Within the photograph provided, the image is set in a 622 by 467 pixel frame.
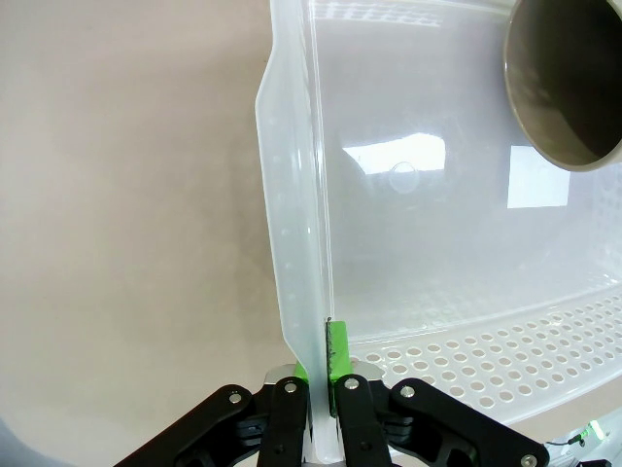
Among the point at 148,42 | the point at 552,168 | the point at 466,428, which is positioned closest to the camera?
the point at 466,428

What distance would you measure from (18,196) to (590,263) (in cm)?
41.4

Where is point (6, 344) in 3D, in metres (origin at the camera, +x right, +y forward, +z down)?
(-0.227, 0.190, 0.079)

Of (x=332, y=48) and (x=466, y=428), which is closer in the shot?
(x=466, y=428)

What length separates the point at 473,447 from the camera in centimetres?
7.0

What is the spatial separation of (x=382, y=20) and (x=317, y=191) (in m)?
0.10

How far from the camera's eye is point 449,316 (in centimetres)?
22.1

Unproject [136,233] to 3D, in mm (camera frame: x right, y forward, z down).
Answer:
(-92, 179, -4)

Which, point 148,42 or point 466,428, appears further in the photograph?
point 148,42

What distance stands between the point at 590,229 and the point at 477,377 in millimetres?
158

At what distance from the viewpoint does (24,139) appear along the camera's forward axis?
0.15 meters

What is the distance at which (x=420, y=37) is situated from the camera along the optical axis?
0.16 m

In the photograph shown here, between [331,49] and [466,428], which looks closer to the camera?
[466,428]

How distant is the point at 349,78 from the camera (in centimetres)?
16.9

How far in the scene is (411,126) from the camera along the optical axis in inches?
7.06

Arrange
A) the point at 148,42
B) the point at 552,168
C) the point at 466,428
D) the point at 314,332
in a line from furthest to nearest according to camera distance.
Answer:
the point at 552,168 > the point at 148,42 > the point at 314,332 > the point at 466,428

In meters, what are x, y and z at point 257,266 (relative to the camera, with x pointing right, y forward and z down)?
(-0.026, 0.194, 0.014)

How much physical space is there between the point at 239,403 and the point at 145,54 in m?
0.16

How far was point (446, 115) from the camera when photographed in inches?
7.07

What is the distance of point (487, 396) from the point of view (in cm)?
16.3

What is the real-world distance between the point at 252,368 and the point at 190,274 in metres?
0.07

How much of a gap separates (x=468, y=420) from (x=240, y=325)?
0.494 feet

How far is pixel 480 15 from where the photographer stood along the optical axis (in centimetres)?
15.6
